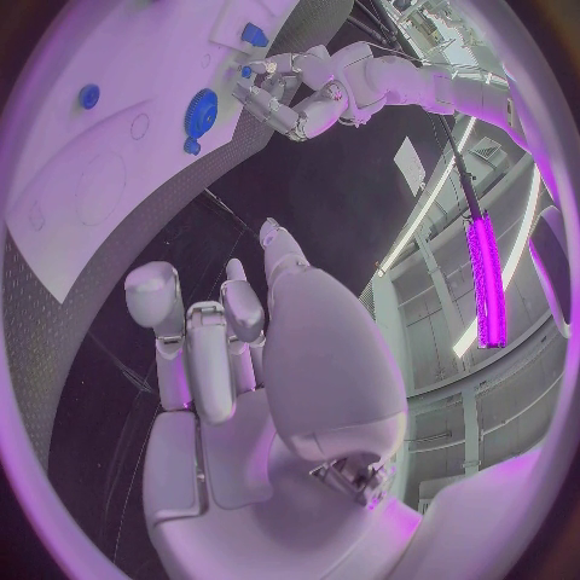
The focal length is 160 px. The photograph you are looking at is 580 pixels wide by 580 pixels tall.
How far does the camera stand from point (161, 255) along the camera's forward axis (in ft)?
2.065

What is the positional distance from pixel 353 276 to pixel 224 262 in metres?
0.959

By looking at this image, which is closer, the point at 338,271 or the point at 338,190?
the point at 338,190

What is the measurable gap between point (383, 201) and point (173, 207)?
1236 millimetres

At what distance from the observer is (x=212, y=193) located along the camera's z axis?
0.905m

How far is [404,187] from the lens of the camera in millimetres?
929

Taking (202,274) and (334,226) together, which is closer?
(202,274)

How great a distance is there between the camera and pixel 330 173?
91.7cm

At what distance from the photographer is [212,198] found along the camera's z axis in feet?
2.876

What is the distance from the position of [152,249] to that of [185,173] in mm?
563

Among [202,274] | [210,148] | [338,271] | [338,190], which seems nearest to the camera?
[210,148]

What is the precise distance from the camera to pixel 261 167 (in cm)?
89.1

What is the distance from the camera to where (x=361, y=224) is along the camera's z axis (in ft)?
3.467

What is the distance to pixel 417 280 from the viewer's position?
2458 millimetres

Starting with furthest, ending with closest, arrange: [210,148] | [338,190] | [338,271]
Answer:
[338,271]
[338,190]
[210,148]

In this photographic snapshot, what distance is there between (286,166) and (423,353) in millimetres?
2944

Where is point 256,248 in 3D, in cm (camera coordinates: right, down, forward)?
(-17.5, -20.7, 100.5)

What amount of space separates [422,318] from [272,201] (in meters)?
2.911

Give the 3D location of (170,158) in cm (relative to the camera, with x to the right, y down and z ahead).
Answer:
(-16.5, -15.2, 17.4)

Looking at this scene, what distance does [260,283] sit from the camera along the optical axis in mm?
956

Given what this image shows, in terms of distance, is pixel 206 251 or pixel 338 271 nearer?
pixel 206 251

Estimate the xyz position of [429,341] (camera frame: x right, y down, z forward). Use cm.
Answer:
(238.8, 68.6, 200.7)

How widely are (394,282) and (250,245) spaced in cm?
313.6
